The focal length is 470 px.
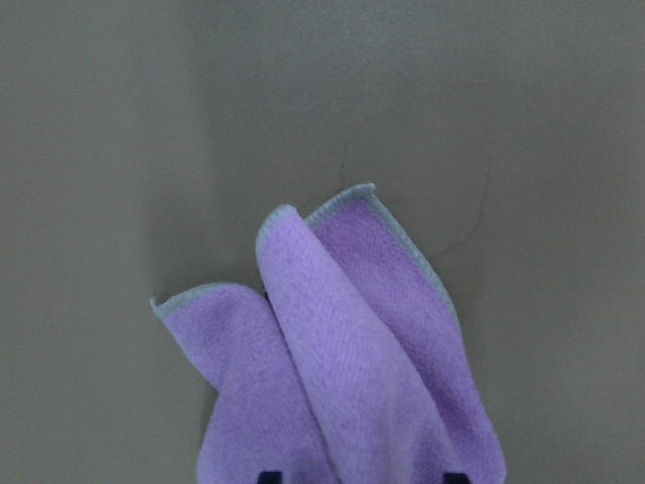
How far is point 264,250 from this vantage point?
0.174 meters

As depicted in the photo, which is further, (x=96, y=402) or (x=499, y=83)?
(x=96, y=402)

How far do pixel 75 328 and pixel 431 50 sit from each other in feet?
0.642

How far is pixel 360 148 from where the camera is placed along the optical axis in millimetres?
193

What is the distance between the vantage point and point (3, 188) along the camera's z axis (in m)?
0.203

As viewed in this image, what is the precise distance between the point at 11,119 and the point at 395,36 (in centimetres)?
16.6

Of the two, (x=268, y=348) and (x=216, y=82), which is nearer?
(x=268, y=348)

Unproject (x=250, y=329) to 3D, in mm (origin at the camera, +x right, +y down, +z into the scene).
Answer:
(-28, 34, 178)

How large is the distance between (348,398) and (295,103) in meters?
0.117

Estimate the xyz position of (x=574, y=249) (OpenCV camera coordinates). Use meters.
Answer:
(0.105, 0.004, 0.194)

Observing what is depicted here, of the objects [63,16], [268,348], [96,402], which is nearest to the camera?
[268,348]

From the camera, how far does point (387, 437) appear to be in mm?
146

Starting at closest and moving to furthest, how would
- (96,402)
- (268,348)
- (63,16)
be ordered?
(268,348), (63,16), (96,402)

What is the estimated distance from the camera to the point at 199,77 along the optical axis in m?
0.192

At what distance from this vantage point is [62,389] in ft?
0.708

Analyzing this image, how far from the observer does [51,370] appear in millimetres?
215

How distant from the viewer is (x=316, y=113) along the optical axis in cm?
19.2

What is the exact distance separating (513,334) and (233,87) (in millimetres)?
158

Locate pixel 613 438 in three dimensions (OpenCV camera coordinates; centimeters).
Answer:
(12.8, 8.7, 20.5)

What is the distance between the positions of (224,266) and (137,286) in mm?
40

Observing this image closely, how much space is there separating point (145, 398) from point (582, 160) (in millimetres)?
216

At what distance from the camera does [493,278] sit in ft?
0.649
